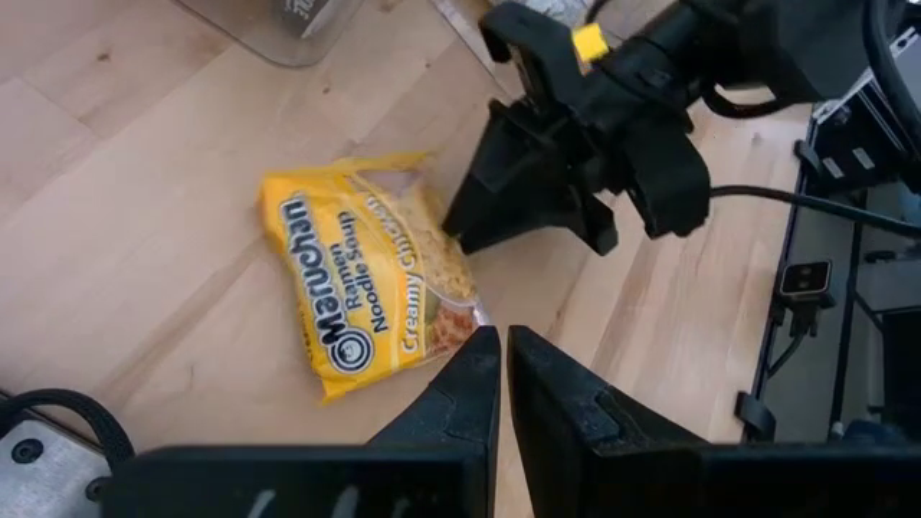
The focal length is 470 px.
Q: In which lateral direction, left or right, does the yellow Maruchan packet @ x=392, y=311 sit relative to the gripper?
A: left
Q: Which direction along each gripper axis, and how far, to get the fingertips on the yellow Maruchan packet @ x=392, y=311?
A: left 50 millimetres, down 56 millimetres and forward 133 millimetres
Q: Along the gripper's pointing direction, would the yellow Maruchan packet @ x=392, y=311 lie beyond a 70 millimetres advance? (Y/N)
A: Y
